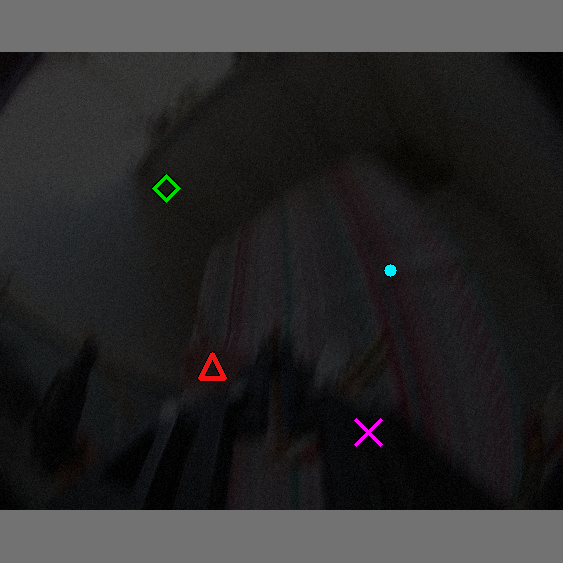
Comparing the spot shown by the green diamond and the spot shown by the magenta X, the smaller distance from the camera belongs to the spot shown by the magenta X.
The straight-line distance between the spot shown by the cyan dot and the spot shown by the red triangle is 30.6 cm.
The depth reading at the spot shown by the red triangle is 28.7 cm.
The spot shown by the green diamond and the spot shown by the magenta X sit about 124.8 cm from each other.
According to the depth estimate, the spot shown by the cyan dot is 31.5 cm from the camera.
